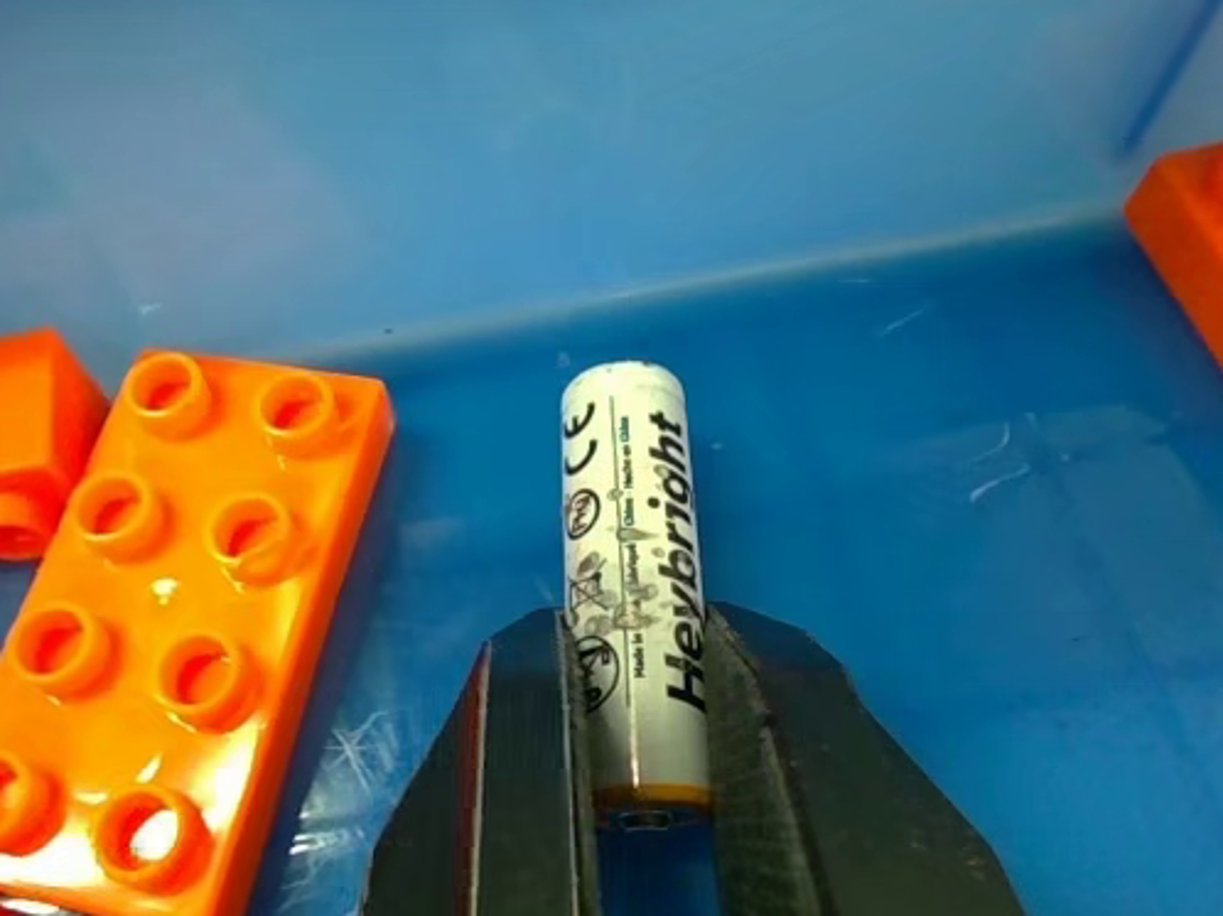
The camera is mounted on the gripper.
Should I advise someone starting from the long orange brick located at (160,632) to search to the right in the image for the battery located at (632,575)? yes
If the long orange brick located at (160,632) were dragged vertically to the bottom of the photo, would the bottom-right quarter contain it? no
